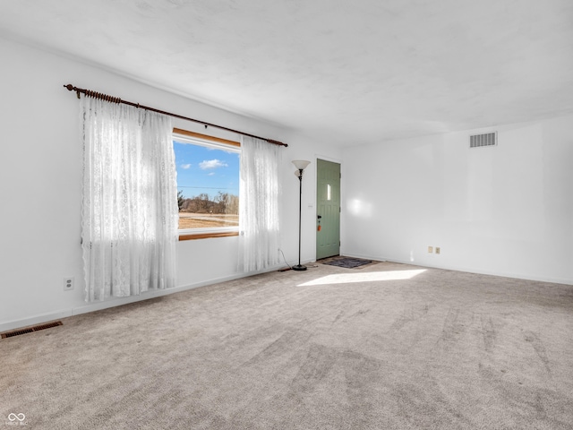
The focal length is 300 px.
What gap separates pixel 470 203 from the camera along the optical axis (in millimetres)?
5414

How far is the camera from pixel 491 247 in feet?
17.2

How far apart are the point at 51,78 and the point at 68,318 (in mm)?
2338

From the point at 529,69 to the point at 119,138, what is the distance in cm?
435

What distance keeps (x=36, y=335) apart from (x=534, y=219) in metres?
6.53

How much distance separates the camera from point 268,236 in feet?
16.6

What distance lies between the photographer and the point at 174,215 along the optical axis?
3.78 meters

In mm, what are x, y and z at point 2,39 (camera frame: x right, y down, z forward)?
(-2478, -1526, 2658)

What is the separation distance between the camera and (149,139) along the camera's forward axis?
3586 millimetres

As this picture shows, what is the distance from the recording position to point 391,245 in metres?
6.41

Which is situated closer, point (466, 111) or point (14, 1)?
point (14, 1)

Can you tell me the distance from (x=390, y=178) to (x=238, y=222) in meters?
3.45

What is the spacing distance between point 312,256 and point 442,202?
8.88 feet

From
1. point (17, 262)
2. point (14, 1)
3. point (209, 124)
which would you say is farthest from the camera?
point (209, 124)

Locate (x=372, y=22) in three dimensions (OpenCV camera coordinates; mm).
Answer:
(675, -1501, 2383)

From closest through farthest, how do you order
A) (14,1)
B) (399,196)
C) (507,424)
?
(507,424) → (14,1) → (399,196)

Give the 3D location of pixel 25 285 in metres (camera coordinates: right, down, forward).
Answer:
(-2.39, 0.64, 2.80)

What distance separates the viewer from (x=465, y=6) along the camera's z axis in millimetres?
2168

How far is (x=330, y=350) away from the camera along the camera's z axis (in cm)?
239

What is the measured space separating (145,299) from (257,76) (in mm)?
2901

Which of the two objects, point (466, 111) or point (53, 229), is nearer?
point (53, 229)

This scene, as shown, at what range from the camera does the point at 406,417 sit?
1630mm

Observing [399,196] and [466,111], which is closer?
[466,111]
